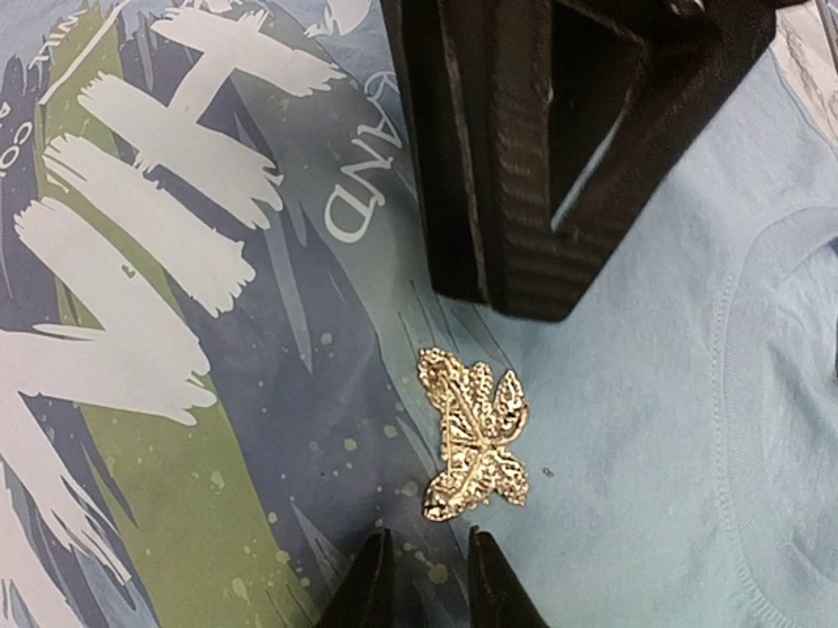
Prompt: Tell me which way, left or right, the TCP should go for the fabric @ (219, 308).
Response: left

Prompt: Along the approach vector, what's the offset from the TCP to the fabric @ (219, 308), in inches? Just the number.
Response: 1.5

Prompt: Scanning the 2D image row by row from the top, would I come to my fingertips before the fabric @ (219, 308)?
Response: no

